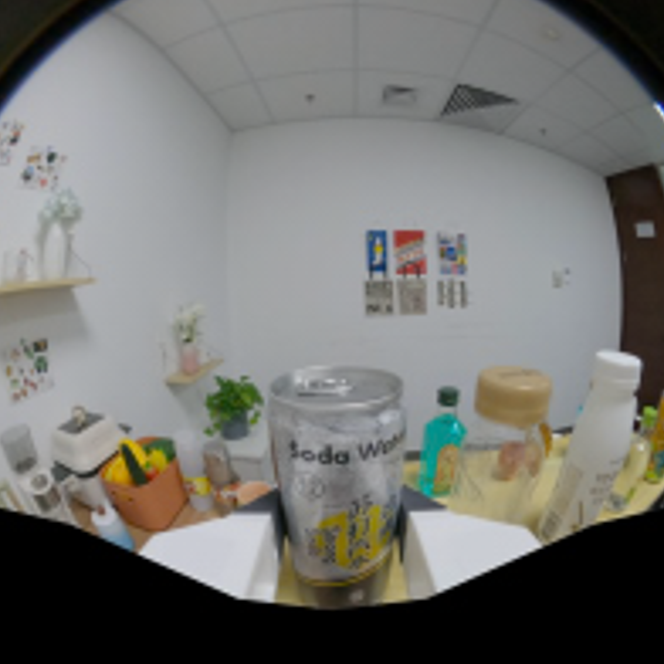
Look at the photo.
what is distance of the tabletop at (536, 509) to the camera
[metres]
Close to 0.174 metres.

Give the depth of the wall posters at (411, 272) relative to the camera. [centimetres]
Somewhere near 186.2 centimetres.

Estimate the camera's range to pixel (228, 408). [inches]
Looks like 50.1 inches.

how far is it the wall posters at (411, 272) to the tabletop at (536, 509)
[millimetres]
Straight line: 1805 millimetres.

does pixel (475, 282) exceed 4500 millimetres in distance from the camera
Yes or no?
No

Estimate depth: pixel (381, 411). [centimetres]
Close to 8.5 centimetres.

